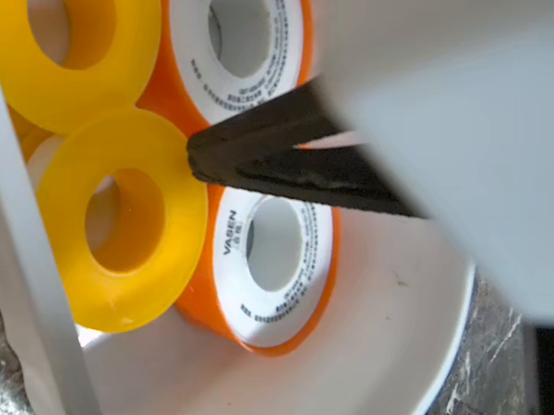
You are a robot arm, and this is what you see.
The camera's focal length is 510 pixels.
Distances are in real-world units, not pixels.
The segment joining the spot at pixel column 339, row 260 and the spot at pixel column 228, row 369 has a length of 6.0 centimetres.
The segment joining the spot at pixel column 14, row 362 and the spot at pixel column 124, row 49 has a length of 9.2 centimetres.
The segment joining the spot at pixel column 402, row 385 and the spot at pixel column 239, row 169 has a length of 9.3 centimetres.
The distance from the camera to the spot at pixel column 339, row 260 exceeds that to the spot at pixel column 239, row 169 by 7.9 centimetres.
